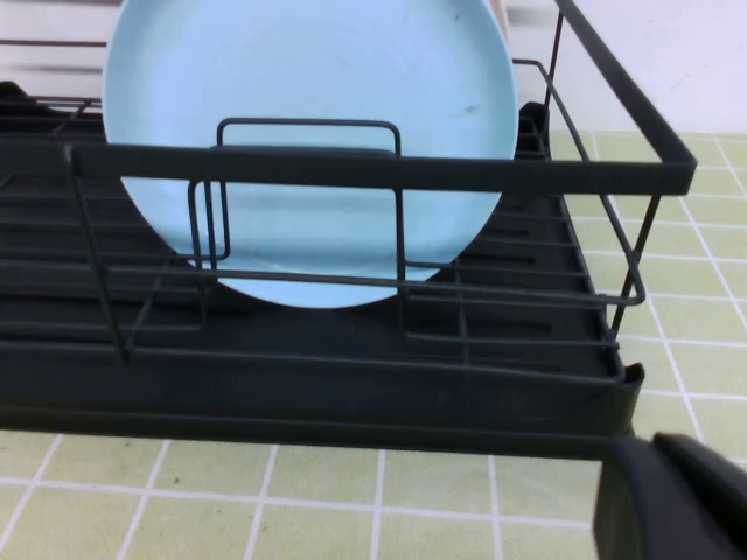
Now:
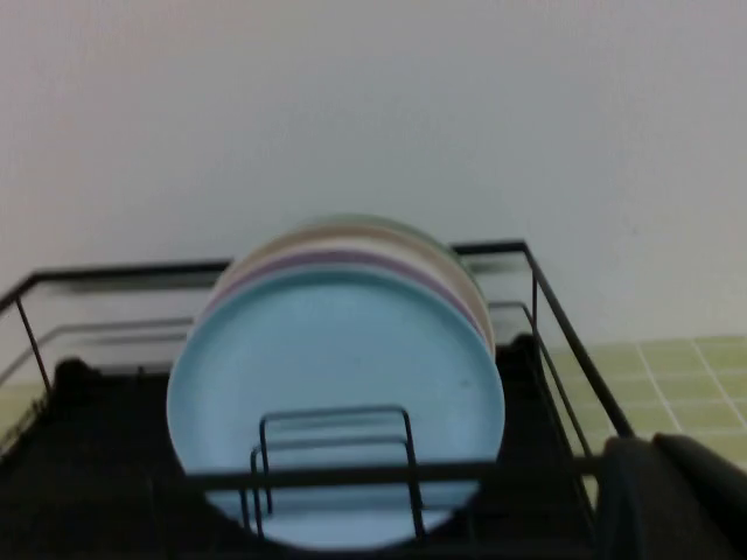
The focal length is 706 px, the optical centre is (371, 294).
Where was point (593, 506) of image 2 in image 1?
[593, 278]
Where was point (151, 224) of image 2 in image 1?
out of view
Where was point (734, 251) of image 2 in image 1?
out of view
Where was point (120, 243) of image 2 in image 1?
out of view
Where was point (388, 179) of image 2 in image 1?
out of view
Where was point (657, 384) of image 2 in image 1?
hidden
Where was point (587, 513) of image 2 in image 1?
[587, 281]
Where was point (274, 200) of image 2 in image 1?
out of view
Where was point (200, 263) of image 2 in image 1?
out of view
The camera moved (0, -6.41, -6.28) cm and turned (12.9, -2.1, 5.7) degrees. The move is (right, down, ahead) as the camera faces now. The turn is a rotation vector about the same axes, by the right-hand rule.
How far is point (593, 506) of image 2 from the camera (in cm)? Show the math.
Match in image 1: (593, 278)
Lens distortion: small
Corrected for the turn = (593, 278) rotated by (-12.9, 2.1, -5.7) degrees = (631, 415)
Shift in y = 415 - 506 = -91 px
Pixels from centre = 415 - 294 = 121 px
Depth = (focal length * move down - pixels from centre * move ahead) / shift = (706 * (-6.41) - 121 * (-6.28)) / (-91) = (-4525.46 - (-759.88)) / (-91) = -3765.58 / (-91) = 41.4 cm
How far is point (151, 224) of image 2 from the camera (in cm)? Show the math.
Match in image 1: out of view, so can't triangulate
Estimated depth: about 56.5 cm
